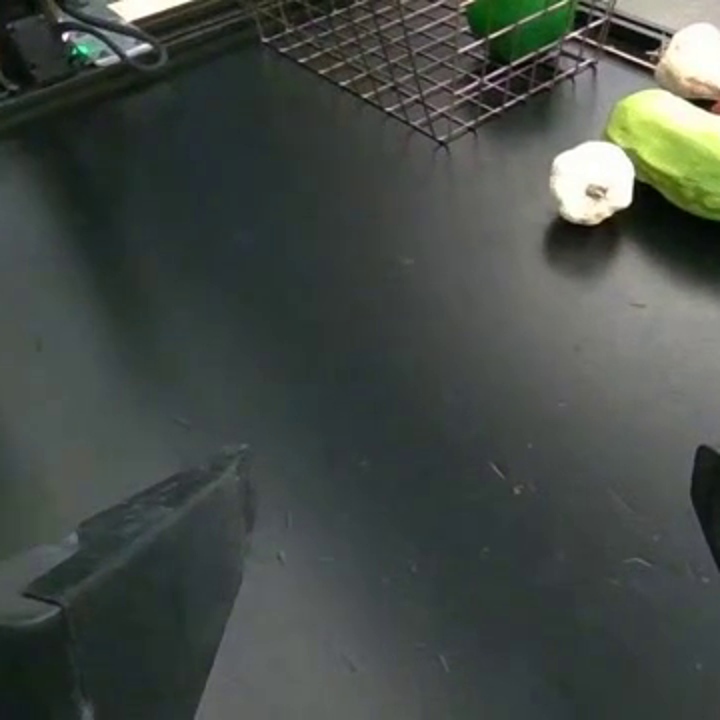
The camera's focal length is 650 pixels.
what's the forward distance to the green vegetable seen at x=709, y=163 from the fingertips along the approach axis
258 mm or so.

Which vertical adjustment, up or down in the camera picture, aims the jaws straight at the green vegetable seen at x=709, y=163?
Nudge it up.

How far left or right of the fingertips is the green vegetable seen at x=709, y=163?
For the green vegetable seen at x=709, y=163: 137 mm to the right.

